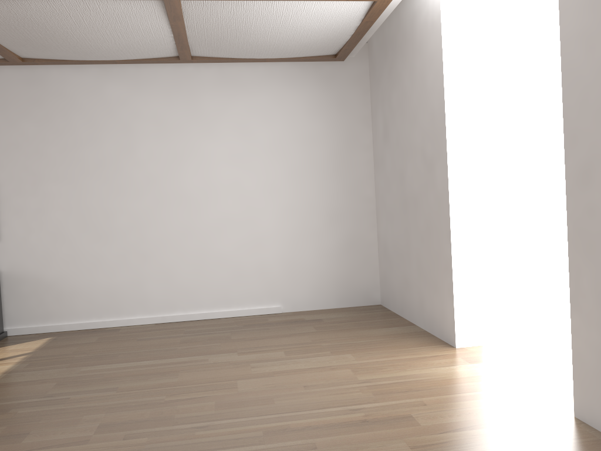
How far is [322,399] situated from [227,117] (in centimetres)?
306

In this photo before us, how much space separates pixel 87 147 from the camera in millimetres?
4761

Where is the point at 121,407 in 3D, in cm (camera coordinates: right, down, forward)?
(-95, 97, 276)

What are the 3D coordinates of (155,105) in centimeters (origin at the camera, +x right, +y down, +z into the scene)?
(-135, -112, 484)

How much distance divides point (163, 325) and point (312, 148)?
2183mm

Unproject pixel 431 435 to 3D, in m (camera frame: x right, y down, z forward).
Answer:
(0.56, 0.90, 2.23)

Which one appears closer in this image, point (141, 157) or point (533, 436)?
point (533, 436)

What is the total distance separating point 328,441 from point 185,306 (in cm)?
297

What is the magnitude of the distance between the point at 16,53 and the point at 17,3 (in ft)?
3.72

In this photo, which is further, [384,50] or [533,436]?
[384,50]

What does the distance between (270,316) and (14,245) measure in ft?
7.88

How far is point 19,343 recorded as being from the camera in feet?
14.3

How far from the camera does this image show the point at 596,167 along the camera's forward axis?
2116 millimetres

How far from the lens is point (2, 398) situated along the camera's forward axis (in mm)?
3008

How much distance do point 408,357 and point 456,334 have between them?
0.40 meters

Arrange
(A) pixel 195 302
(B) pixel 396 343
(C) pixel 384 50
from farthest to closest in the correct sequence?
(A) pixel 195 302, (C) pixel 384 50, (B) pixel 396 343

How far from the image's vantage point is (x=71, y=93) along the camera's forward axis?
4.73m

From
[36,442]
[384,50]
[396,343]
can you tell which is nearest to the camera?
[36,442]

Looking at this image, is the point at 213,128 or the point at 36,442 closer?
the point at 36,442

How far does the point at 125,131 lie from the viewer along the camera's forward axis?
4809 millimetres

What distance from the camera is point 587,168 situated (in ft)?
7.10

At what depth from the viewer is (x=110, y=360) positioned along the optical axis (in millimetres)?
3681

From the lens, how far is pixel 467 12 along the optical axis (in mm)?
3486
